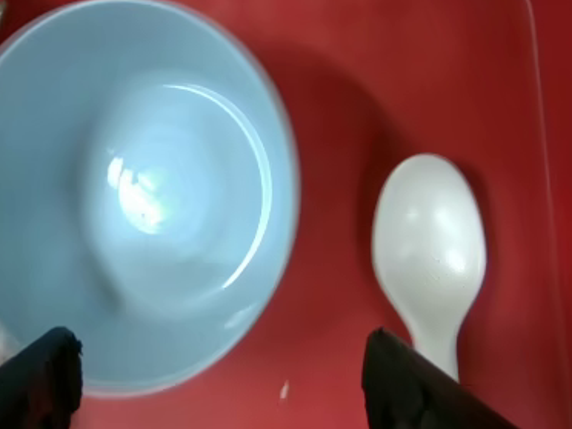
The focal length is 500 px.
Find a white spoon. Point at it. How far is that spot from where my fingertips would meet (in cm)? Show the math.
Where the fingertips would meet: pixel (218, 352), depth ≈ 9.5 cm
White spoon: pixel (428, 234), depth ≈ 15.4 cm
Ahead = object depth - fingertip depth = 15.4 - 9.5 = 5.9 cm
Right of the fingertips ≈ 6.5 cm
Down from the fingertips ≈ -1.5 cm
Total distance = √(ahead² + right² + down²) = √(5.9² + 6.5² + (-1.5)²) = 8.9 cm
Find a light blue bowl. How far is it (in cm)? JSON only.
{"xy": [126, 172], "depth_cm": 19.7}
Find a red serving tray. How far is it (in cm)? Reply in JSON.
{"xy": [411, 2], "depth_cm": 17.0}
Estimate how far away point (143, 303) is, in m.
0.19
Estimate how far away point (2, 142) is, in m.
0.17
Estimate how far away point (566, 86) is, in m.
0.15
